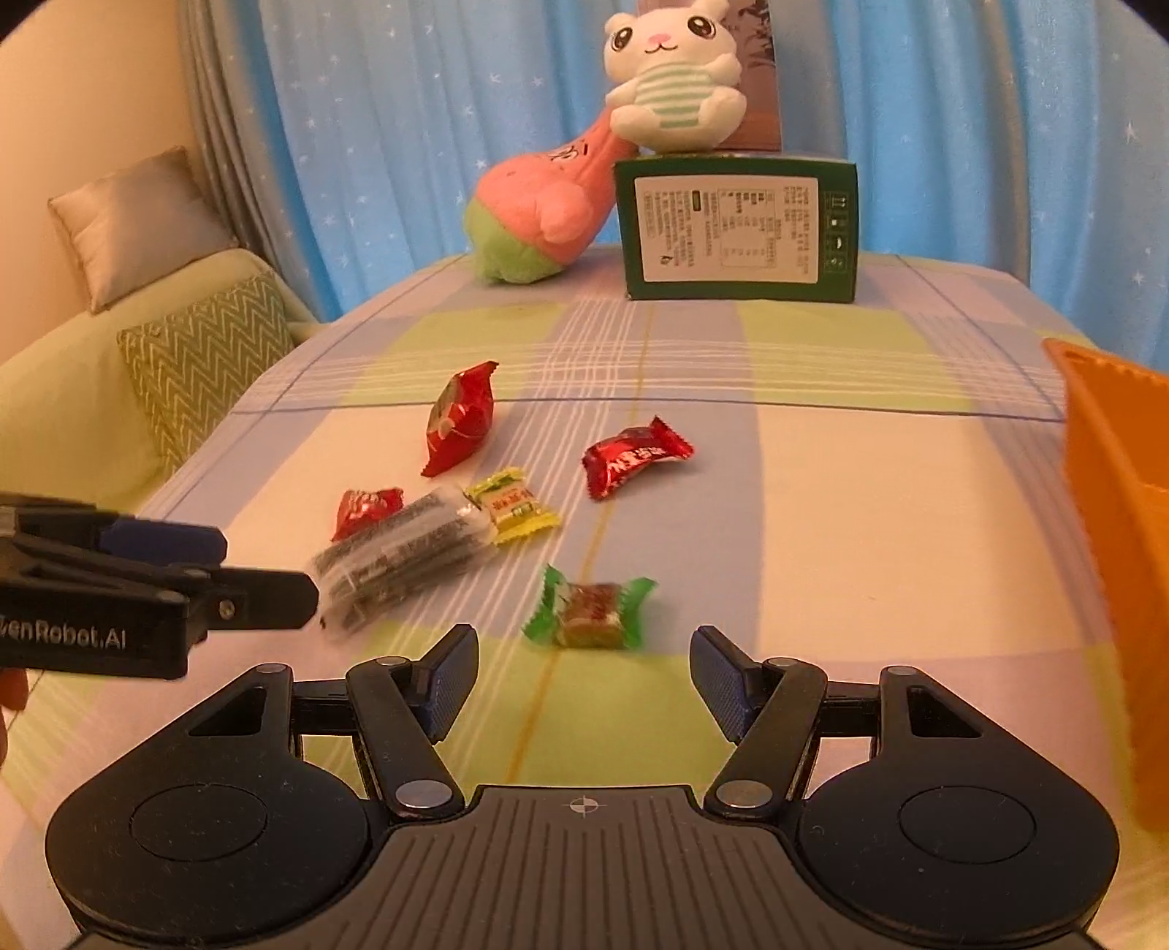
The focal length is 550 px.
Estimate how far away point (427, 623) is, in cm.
21.2
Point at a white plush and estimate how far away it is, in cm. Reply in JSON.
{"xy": [676, 67], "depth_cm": 34.9}
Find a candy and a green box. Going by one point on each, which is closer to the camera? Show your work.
Candy: at (614, 460), depth ≈ 25.7 cm
Green box: at (752, 226), depth ≈ 39.3 cm
Compare the depths: 25.7 < 39.3
Answer: candy
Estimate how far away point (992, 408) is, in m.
0.27
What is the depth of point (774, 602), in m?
0.20
